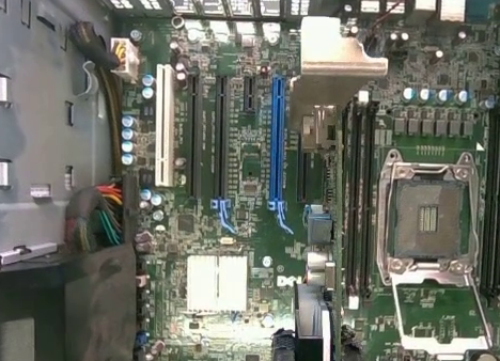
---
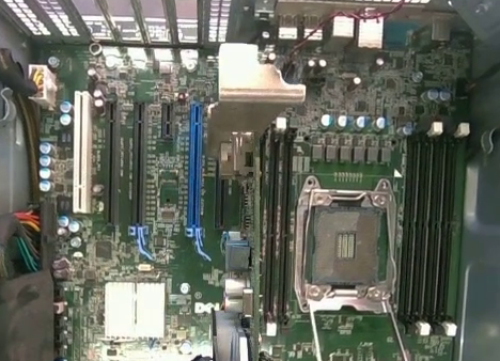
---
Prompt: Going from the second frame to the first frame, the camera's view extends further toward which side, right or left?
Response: Left

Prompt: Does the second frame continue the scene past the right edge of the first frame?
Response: Yes

